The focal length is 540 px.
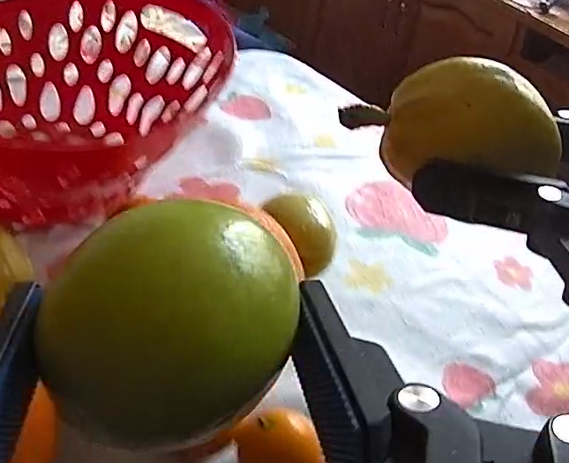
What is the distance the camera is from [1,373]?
0.267 feet

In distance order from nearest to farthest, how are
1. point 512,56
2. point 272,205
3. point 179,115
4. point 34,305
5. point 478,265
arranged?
1. point 34,305
2. point 179,115
3. point 272,205
4. point 478,265
5. point 512,56

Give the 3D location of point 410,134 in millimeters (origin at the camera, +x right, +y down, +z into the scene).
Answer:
(44, -32, 182)

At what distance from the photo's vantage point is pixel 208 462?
0.22 meters

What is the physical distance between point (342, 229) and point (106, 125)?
0.633ft

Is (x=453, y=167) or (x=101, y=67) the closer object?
(x=453, y=167)

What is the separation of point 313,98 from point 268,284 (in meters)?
0.44

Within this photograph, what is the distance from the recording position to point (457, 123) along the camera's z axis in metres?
0.17

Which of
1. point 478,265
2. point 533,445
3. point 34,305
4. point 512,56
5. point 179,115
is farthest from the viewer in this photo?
point 512,56

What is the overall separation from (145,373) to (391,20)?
163.4 cm

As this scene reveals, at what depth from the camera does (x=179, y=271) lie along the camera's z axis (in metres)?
0.10

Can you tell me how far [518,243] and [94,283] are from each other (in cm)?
37.3

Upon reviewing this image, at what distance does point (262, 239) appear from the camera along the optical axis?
11.0 centimetres

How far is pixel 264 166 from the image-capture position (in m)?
0.41

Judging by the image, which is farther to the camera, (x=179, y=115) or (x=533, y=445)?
(x=179, y=115)

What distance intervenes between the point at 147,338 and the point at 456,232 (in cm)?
34.0

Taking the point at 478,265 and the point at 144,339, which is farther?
the point at 478,265

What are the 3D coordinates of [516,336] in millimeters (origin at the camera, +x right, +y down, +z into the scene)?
(149, 69, 319)

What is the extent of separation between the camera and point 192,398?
0.09 metres

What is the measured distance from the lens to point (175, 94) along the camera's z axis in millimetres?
365

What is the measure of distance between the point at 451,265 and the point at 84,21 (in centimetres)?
33.5

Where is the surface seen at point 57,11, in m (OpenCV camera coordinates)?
(-0.179, -0.175, 0.381)

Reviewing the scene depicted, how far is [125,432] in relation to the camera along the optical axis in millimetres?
95
